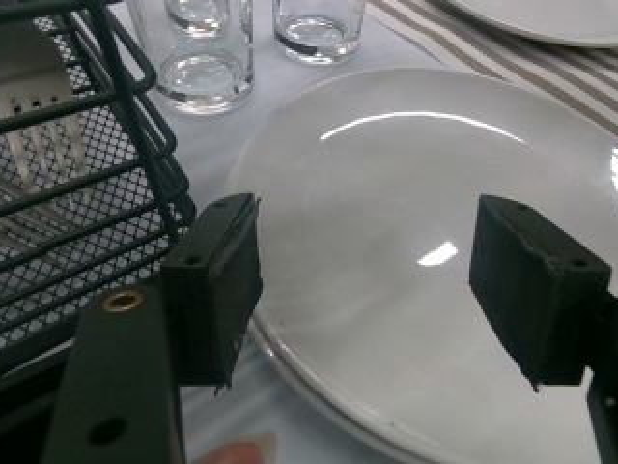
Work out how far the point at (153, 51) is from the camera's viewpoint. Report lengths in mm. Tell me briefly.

Approximately 210 millimeters.

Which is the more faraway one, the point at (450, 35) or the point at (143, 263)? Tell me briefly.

The point at (450, 35), I'd say.

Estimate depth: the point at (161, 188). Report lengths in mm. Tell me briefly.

108 millimeters.

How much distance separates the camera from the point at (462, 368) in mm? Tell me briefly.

The camera is 148 millimeters from the point at (462, 368).

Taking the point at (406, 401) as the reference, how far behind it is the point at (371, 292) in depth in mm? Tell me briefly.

Around 27 millimeters, I think.

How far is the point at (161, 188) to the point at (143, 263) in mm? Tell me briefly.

They're about 20 millimeters apart.

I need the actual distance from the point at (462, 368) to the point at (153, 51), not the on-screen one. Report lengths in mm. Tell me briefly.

I'd say 200 millimeters.

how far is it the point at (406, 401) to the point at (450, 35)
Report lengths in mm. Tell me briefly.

It's about 268 millimeters.

